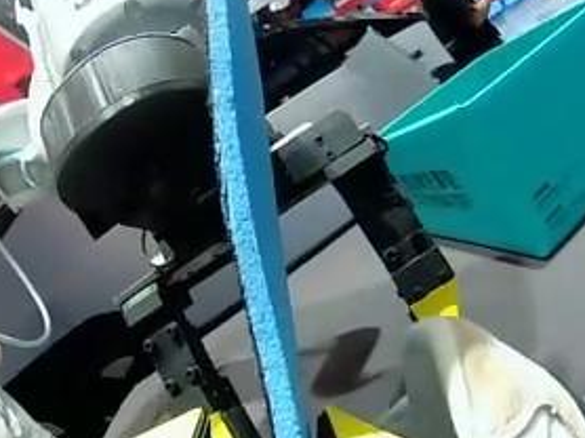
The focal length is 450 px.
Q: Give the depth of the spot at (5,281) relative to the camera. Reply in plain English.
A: Roughly 2414 millimeters from the viewpoint.
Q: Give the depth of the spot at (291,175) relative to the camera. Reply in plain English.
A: Roughly 167 millimeters from the viewpoint.
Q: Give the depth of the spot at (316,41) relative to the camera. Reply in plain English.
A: Roughly 2629 millimeters from the viewpoint.
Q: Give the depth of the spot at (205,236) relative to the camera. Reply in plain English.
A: Roughly 192 millimeters from the viewpoint.
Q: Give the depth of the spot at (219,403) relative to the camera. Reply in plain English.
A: Roughly 173 millimeters from the viewpoint.
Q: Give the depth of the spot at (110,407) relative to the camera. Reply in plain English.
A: Roughly 2381 millimeters from the viewpoint.
